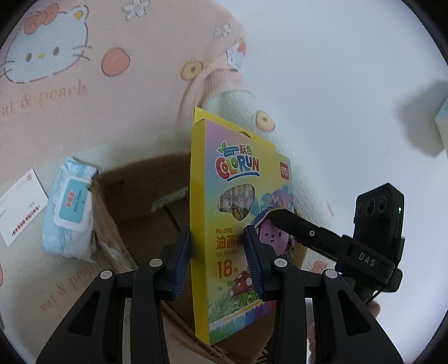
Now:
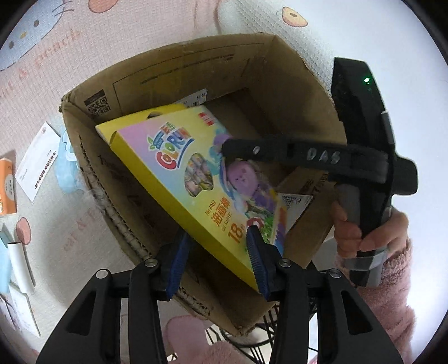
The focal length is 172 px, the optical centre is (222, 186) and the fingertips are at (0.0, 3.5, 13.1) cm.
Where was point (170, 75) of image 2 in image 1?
[168, 176]
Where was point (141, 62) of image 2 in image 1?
[153, 164]
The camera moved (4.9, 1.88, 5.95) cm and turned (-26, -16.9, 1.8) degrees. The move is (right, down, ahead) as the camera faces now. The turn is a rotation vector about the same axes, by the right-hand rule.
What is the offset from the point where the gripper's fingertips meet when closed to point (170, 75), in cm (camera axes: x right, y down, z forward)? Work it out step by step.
Same point in image 1: (168, 176)
Lens distortion: too large to triangulate
Depth by eye ≈ 15.4 cm
Right of the camera ≈ -5.7 cm
Down from the camera ≈ -12.1 cm
Offset = (right, down, depth) - fingertips = (-5.7, -12.1, 15.4) - (0.0, 3.5, 13.1) = (-5.7, -15.6, 2.3) cm
Between the fingers? no
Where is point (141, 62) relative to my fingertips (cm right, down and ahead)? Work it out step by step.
Same point in image 1: (153, 164)
Lens distortion: too large to triangulate
Depth by eye ≈ 11.2 cm
Right of the camera ≈ -7.3 cm
Down from the camera ≈ -11.2 cm
Offset = (right, down, depth) - fingertips = (-7.3, -11.2, 11.2) - (0.0, 3.5, 13.1) = (-7.3, -14.7, -1.9) cm
Between the fingers? no
